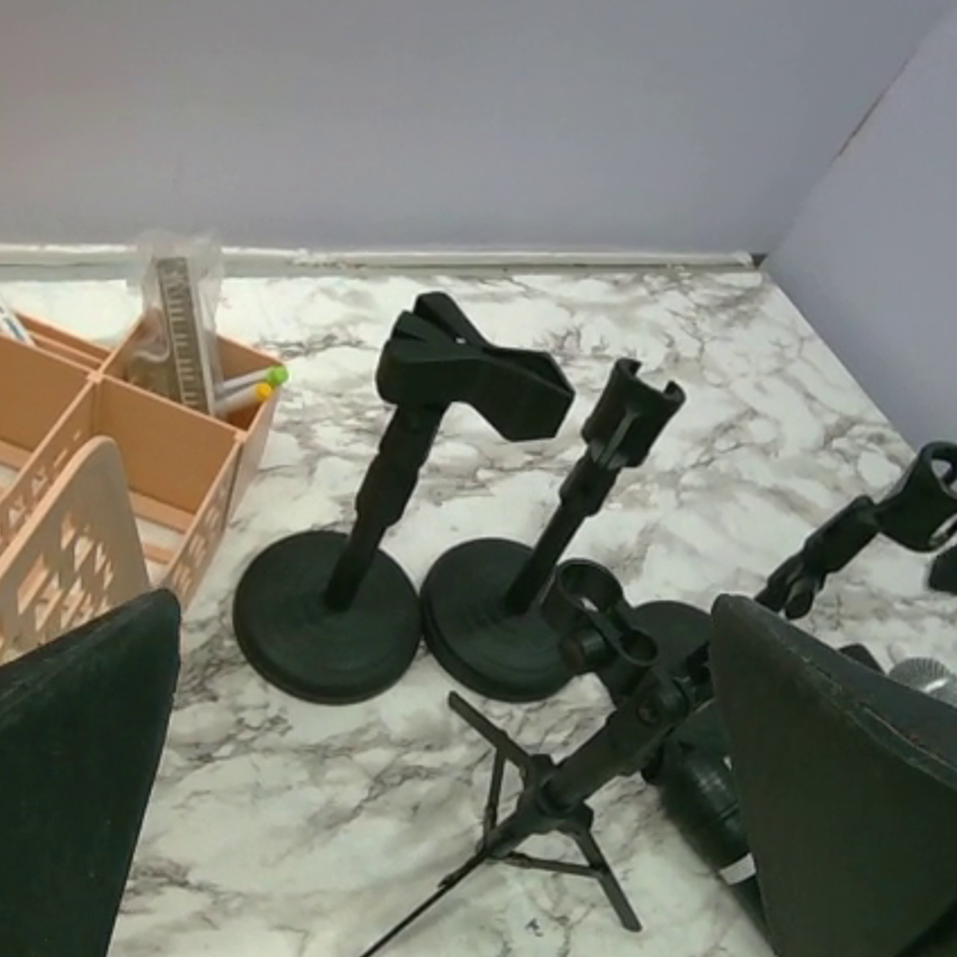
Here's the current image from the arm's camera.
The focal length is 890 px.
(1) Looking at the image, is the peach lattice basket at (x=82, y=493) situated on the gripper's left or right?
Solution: left
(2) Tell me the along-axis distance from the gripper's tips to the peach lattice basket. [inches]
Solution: 2.4 inches
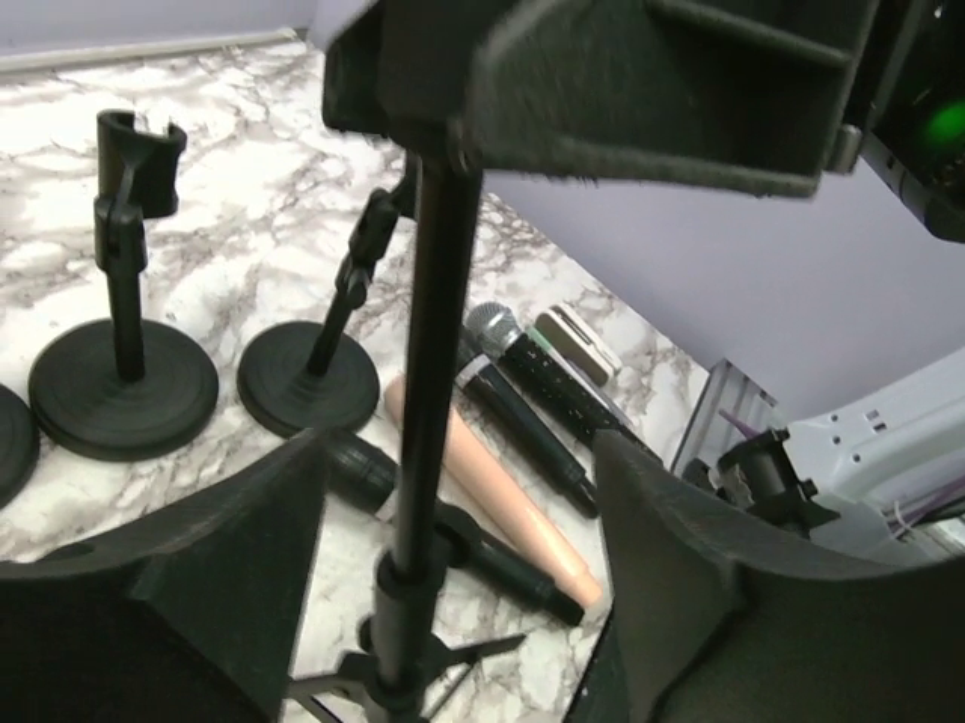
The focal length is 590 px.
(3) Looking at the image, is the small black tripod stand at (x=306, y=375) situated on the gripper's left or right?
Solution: left
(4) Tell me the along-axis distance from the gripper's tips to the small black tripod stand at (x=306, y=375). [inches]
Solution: 8.3 inches
